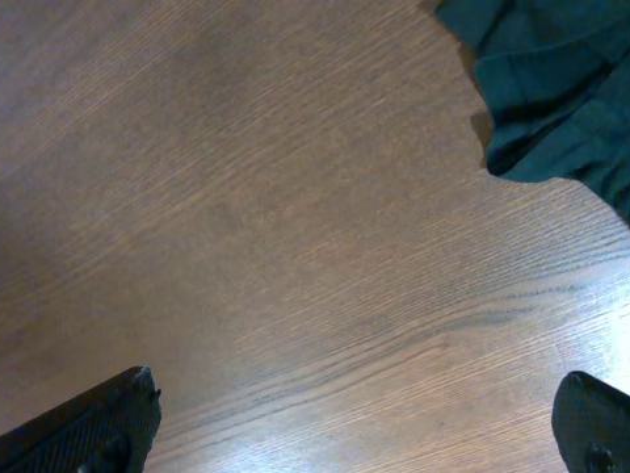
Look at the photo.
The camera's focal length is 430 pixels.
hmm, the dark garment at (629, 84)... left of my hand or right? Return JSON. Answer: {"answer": "right"}
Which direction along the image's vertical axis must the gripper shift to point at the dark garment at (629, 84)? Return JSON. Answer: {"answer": "up"}
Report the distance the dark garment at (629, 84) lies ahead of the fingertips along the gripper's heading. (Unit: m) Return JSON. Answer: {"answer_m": 0.182}
